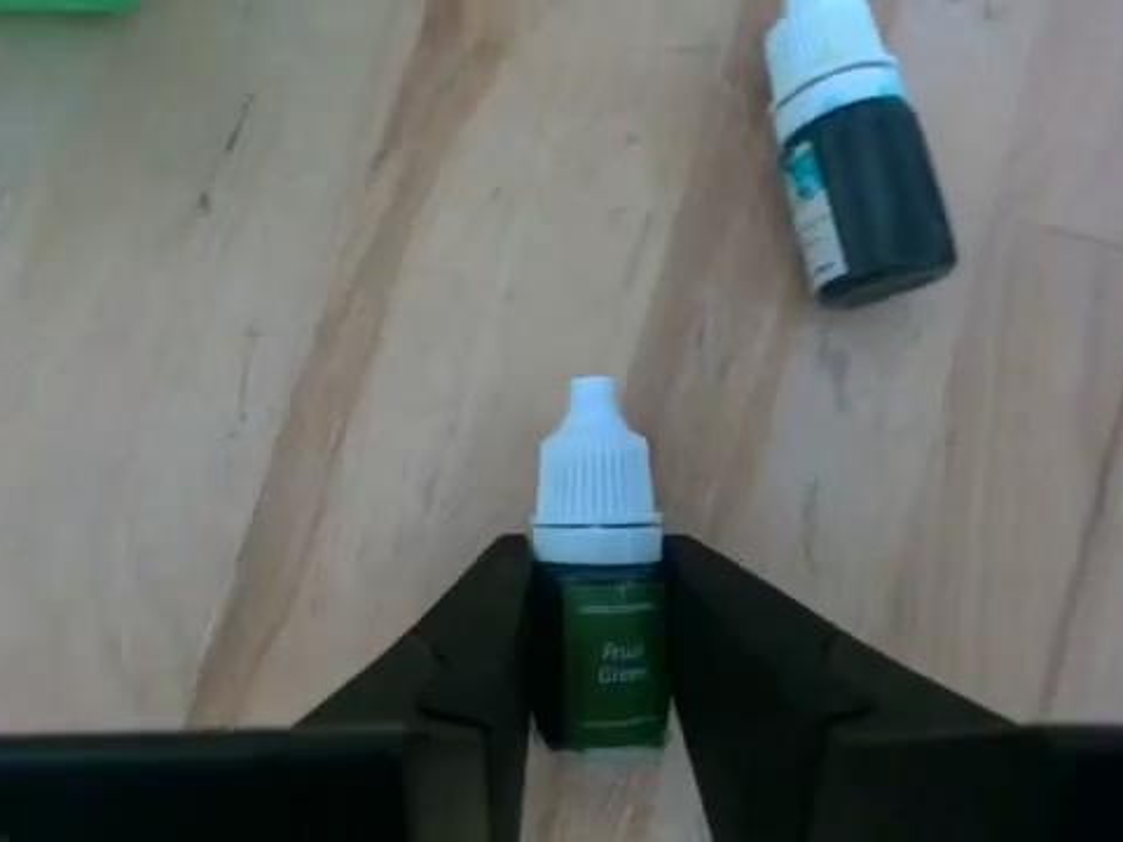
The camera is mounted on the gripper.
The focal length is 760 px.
Input: What is the length of the small dropper bottle located at (600, 686) at its widest or tallest, whichever is longer?
[A] 4.7 centimeters [B] 9.0 centimeters
Output: A
Input: The small dropper bottle located at (600, 686) width?
Output: 1.6 centimeters
Input: What's the distance from my viewpoint to the small dropper bottle located at (600, 686)?
[A] 2.8 centimeters [B] 16.4 centimeters [C] 5.0 centimeters [D] 9.1 centimeters
Output: D
